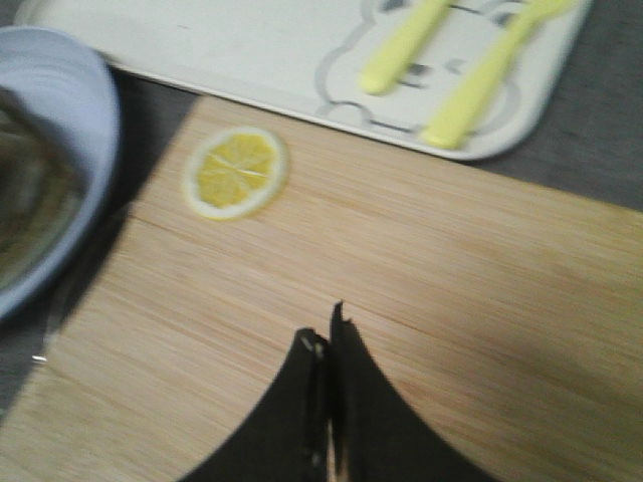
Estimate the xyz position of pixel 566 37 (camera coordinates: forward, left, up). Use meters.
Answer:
(0.265, -0.132, 0.102)

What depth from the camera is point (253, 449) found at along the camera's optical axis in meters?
0.069

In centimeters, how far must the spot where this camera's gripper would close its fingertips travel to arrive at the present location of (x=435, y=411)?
12.0

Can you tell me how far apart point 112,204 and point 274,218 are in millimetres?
116

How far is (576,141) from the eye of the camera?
257 mm

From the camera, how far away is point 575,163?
0.252m

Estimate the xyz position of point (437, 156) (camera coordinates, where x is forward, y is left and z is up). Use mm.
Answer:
(258, -62, 38)

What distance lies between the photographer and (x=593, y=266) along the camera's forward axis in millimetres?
220

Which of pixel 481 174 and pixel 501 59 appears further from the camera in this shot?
pixel 501 59

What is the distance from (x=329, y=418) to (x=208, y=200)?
0.192 m

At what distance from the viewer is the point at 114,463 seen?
0.787ft

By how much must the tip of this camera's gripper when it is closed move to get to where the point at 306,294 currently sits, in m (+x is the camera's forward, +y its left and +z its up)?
(0.130, 0.009, -0.001)

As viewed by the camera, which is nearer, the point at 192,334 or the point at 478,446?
the point at 478,446

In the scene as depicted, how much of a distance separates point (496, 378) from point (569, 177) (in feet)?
0.356

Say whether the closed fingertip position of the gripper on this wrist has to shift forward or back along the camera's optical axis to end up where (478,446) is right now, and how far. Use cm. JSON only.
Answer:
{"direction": "forward", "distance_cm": 9.2}

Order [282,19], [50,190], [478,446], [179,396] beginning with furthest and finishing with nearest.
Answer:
[282,19]
[50,190]
[179,396]
[478,446]

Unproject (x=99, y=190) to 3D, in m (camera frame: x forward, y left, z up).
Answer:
(0.283, 0.124, 0.022)

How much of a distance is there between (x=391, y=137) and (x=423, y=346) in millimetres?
112

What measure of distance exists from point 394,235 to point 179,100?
17.3 centimetres

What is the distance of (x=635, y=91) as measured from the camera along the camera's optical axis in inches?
10.17

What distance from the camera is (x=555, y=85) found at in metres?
0.270

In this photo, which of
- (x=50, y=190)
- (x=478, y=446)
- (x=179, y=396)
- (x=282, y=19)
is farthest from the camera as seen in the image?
(x=282, y=19)

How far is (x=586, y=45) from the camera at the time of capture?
274 millimetres

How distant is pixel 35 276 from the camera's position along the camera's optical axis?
281mm

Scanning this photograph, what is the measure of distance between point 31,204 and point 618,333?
0.309 meters

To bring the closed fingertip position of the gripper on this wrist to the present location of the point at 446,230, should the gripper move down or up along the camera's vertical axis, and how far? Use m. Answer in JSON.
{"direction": "up", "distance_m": 0.031}
